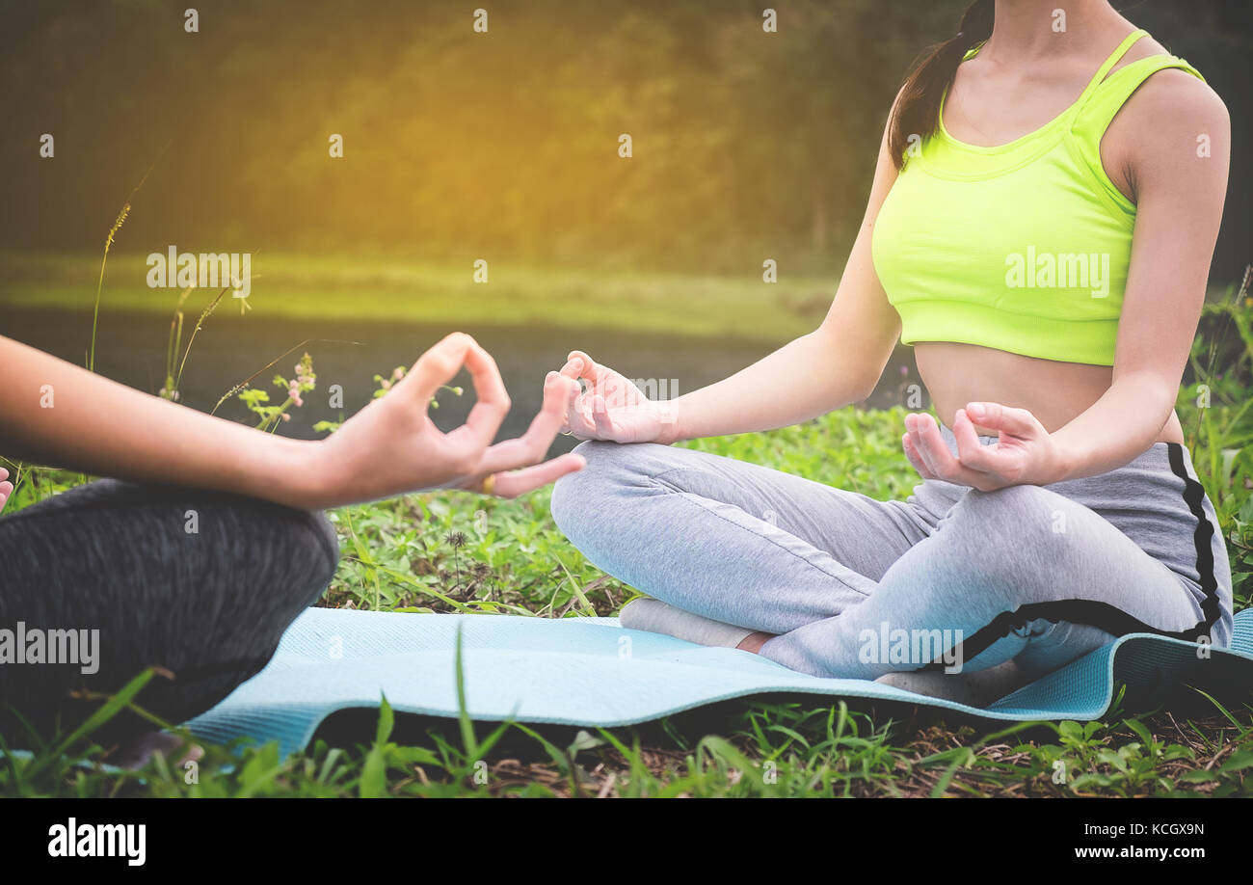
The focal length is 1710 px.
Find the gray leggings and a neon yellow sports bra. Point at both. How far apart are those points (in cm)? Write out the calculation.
Gray leggings: at (909, 556), depth ≈ 147.5 cm
Neon yellow sports bra: at (1016, 230), depth ≈ 159.7 cm
Difference in the image plane ≈ 32.1 cm
Depth difference = 159.7 − 147.5 = 12.2 cm
Total distance = √(difference in the image plane² + depth difference²) = √(32.1² + 12.2²) = 34.3 cm
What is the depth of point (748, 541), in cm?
162.1
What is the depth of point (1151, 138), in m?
1.524
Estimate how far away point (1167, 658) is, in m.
1.503
